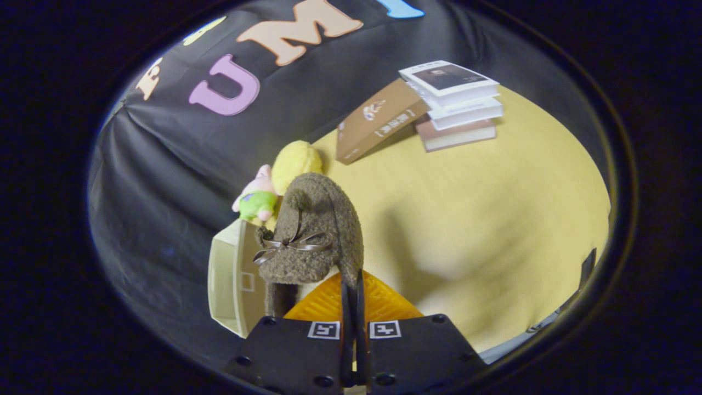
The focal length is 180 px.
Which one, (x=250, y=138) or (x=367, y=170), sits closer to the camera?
(x=367, y=170)

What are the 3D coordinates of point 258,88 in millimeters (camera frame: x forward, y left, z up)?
(459, 365, 498)

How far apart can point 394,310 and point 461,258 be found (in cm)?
22.1

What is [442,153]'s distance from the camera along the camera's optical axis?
0.323 meters

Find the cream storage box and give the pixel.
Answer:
[230,274]

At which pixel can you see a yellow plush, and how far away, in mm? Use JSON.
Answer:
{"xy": [296, 162], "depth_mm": 429}

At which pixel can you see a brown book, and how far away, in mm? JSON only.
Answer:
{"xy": [378, 120], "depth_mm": 350}

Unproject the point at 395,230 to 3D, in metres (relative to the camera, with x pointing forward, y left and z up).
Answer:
(0.322, -0.074, -0.055)

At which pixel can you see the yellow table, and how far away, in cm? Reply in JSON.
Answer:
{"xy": [493, 219], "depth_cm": 23.5}

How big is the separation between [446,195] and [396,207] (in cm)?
9.9

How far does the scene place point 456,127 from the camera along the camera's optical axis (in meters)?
0.284

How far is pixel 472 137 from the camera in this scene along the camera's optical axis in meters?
0.281

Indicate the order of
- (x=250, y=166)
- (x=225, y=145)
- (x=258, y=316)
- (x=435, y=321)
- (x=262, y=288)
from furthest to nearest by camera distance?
1. (x=250, y=166)
2. (x=225, y=145)
3. (x=262, y=288)
4. (x=258, y=316)
5. (x=435, y=321)

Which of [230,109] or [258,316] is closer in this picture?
[258,316]

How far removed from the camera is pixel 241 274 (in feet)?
0.793

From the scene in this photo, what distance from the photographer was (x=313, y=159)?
1.492 feet

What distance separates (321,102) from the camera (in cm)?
57.2

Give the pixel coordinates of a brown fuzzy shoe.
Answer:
(315, 230)

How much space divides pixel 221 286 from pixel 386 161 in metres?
0.549

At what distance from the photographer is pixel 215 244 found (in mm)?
362

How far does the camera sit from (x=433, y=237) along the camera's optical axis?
281mm

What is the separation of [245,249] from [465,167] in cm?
44.6
